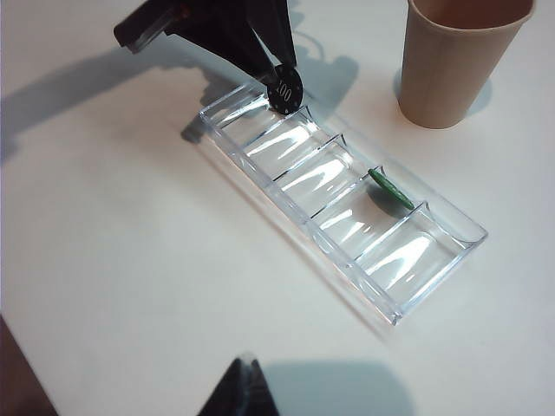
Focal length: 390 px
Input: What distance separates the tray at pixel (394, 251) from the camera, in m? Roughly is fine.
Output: Looks like 0.26 m.
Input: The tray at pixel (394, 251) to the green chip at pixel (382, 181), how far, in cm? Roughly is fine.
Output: 5 cm
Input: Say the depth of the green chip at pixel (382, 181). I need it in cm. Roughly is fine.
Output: 26 cm, roughly.
